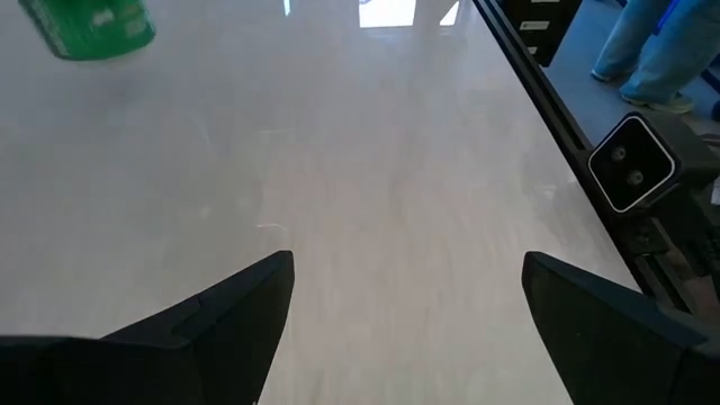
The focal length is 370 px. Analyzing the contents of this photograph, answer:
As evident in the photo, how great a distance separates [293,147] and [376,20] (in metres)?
0.182

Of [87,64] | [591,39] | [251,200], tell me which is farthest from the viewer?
[591,39]

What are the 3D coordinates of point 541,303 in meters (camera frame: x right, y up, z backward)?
(0.046, -0.025, -0.094)

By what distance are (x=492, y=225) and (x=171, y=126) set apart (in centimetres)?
22.6

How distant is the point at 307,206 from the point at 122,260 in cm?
10.4

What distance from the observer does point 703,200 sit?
0.177 metres

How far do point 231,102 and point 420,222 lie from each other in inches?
6.60

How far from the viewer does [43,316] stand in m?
0.176

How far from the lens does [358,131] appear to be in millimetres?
259

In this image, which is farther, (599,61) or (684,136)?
(599,61)

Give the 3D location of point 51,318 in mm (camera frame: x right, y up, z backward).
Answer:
(-152, -55, -176)

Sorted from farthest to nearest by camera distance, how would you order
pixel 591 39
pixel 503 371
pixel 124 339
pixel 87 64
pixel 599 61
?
pixel 591 39
pixel 599 61
pixel 87 64
pixel 503 371
pixel 124 339

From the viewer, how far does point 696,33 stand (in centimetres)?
115.8

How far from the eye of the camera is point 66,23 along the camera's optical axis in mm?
212

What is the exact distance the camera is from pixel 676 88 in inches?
51.53

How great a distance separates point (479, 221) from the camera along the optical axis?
0.219 meters

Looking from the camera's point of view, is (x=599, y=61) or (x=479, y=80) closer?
(x=479, y=80)

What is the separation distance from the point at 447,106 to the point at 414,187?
8.6 centimetres

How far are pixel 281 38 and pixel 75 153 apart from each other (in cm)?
18.5

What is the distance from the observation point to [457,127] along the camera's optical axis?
26.6 cm

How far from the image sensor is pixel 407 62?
311 mm

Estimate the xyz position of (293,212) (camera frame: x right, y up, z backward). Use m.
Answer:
(-0.042, -0.003, -0.218)

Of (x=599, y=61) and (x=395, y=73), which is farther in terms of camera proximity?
(x=599, y=61)
